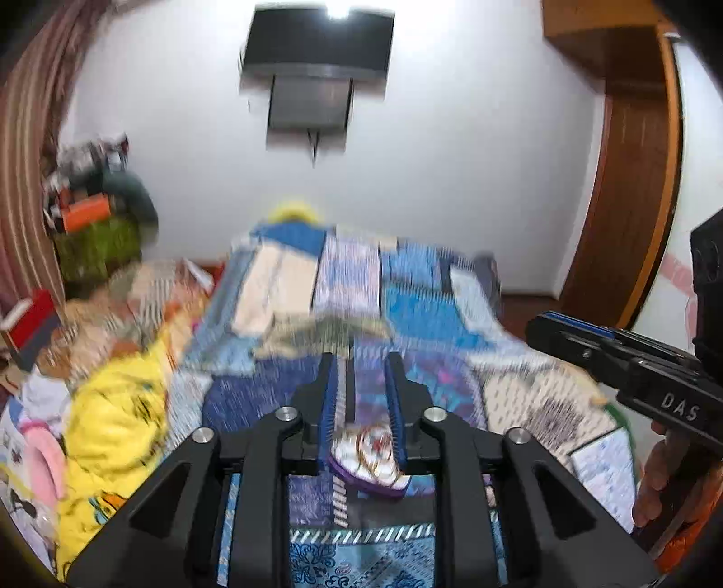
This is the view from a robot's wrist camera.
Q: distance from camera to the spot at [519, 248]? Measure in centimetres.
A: Close to 175.6 centimetres.
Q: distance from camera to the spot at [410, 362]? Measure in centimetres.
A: Close to 41.9 centimetres.
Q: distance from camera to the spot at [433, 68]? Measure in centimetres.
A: Close to 112.0 centimetres.
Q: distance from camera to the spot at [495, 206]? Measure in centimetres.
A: Close to 157.1 centimetres.
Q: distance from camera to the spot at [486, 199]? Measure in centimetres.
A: Close to 154.1 centimetres.
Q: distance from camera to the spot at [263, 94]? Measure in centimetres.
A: Close to 109.5 centimetres.
